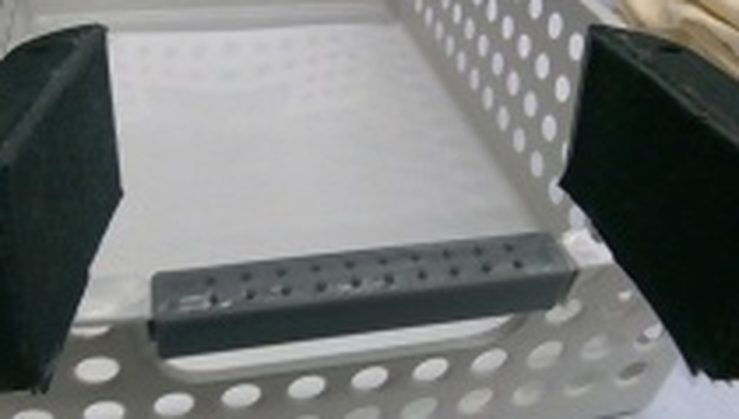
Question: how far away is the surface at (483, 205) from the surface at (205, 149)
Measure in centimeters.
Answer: Estimated: 10.8 centimeters.

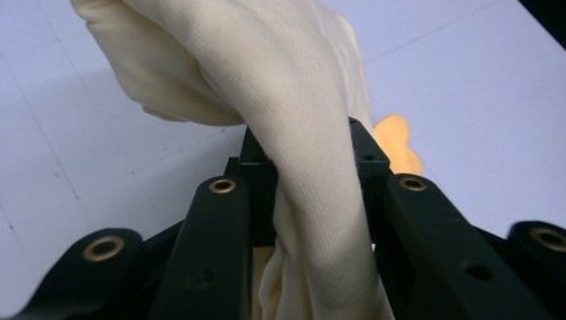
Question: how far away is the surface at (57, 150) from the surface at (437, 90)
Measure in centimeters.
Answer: Estimated: 28.3 centimeters.

